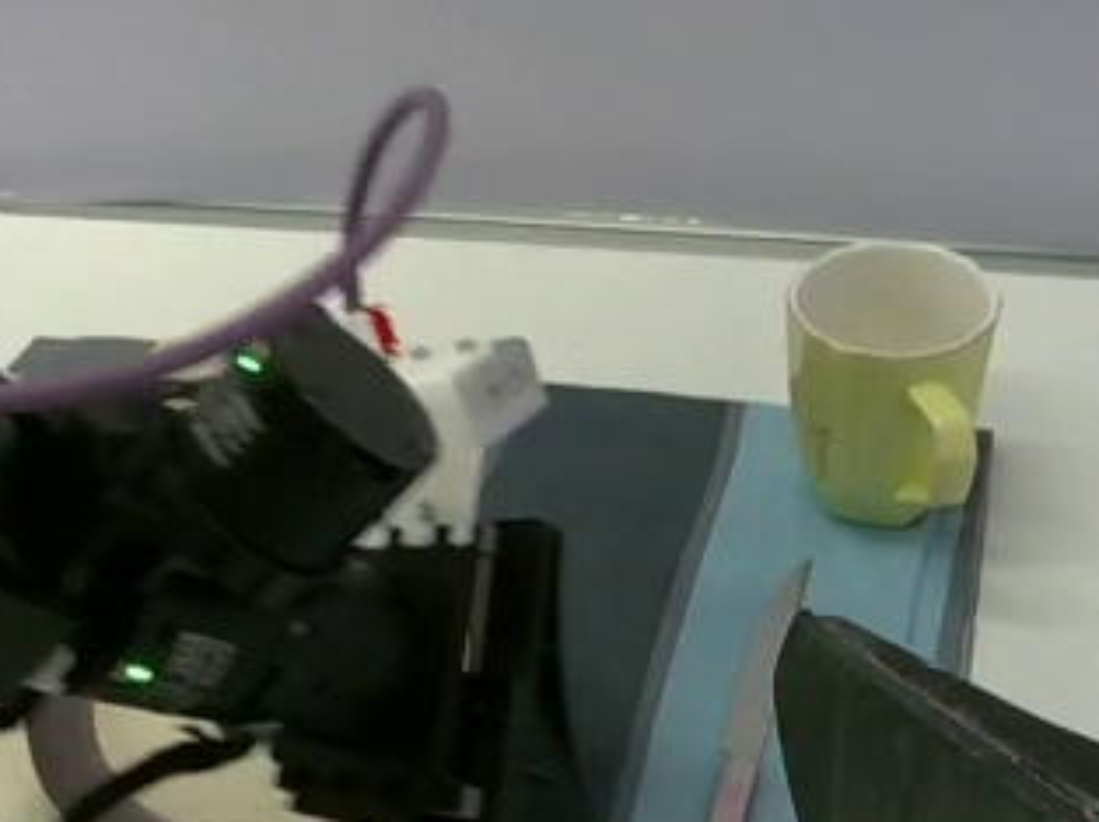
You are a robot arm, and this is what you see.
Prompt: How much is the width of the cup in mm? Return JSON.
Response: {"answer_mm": 76}

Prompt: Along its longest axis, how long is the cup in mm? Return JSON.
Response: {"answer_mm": 124}

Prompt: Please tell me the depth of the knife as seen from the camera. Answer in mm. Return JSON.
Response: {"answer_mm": 565}

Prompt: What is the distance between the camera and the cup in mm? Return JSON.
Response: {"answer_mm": 596}

